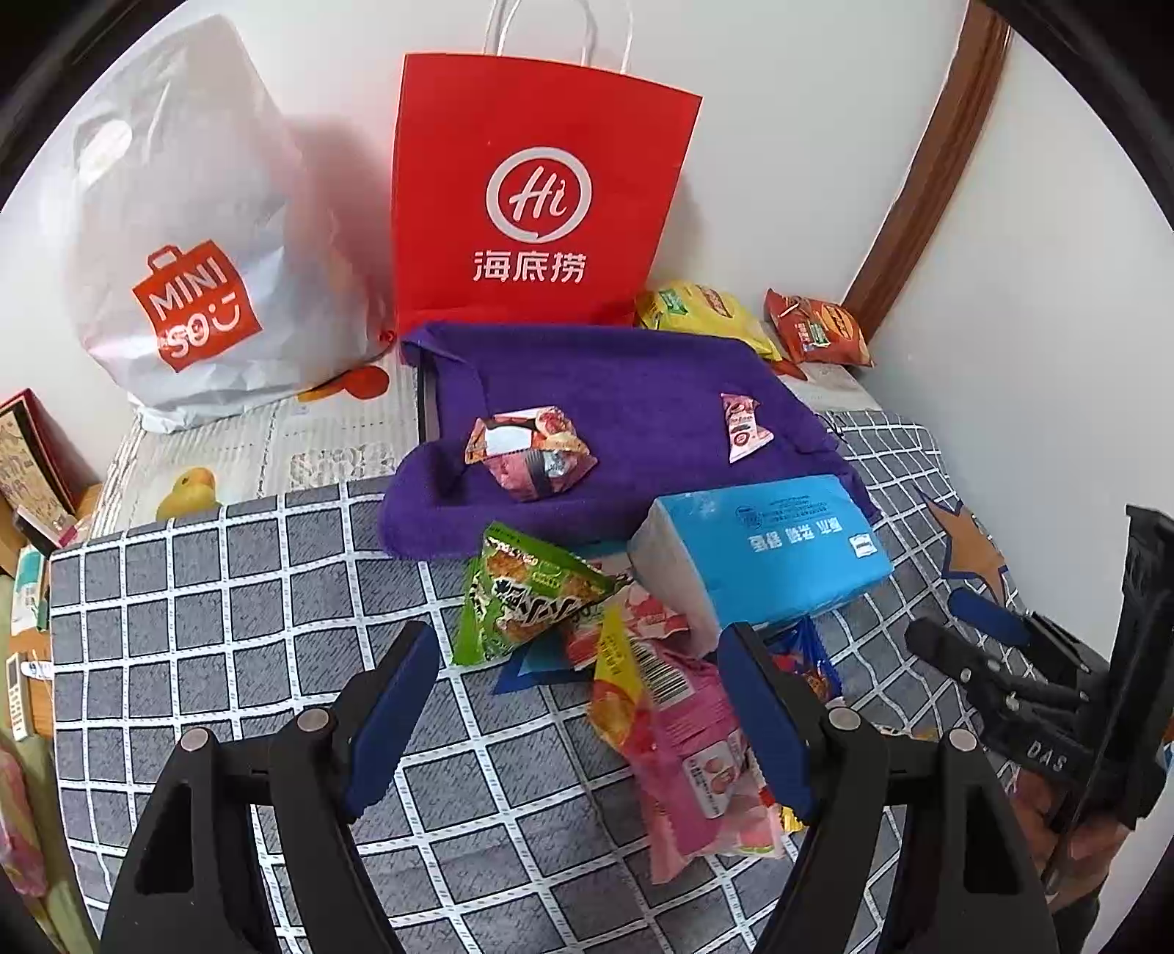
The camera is 224 mm above the bed.
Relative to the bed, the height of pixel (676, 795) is 56 mm.
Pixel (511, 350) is 16 mm above the bed.
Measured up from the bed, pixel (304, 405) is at 0 mm.
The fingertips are 103 mm off the bed.
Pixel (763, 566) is 55 mm above the bed.
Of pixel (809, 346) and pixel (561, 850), pixel (809, 346) is higher.
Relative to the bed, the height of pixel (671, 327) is 31 mm.
